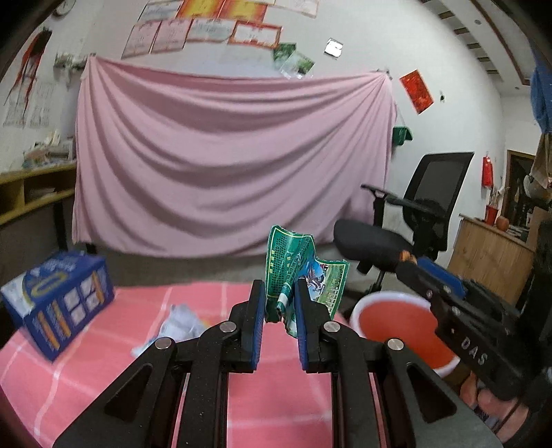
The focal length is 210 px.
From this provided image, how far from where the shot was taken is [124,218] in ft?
2.792

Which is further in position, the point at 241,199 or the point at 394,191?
the point at 394,191

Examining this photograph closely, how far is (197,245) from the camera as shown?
1.016m

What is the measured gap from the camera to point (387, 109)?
3.359 feet

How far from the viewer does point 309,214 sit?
3.710 ft

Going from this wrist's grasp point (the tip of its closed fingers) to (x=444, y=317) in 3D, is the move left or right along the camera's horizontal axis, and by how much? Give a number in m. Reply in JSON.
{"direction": "right", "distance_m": 0.092}

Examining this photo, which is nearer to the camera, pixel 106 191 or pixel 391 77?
pixel 106 191

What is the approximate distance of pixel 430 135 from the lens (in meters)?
1.219

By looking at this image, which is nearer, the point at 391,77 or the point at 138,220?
the point at 138,220

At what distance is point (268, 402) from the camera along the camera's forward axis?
167 millimetres

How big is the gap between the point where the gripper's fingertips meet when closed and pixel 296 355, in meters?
0.175

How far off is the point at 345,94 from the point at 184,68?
89.4cm

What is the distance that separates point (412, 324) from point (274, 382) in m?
0.413

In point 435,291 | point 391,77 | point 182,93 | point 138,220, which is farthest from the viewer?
point 391,77

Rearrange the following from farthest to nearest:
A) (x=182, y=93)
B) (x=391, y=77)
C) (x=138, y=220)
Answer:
1. (x=391, y=77)
2. (x=138, y=220)
3. (x=182, y=93)

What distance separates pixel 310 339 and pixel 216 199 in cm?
98.2

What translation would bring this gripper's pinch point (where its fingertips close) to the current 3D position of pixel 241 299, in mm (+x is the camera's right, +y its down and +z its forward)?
(-63, 85, 231)

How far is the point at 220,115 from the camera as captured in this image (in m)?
0.869

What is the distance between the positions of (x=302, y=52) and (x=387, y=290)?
162.0 cm

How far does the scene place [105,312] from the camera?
229 mm

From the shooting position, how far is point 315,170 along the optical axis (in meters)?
1.070

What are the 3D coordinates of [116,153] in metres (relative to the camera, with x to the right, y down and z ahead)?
(-0.776, -0.383, 0.751)

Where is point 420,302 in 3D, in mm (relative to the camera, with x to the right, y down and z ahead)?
(356, 174, 418)

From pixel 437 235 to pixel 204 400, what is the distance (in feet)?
2.919

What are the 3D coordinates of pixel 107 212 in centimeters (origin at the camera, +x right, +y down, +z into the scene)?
(-84.9, -9.8, 80.9)

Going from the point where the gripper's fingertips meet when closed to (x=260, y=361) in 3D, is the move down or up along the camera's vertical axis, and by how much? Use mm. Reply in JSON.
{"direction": "down", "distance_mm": 128}

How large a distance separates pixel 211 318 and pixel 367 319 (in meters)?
0.334
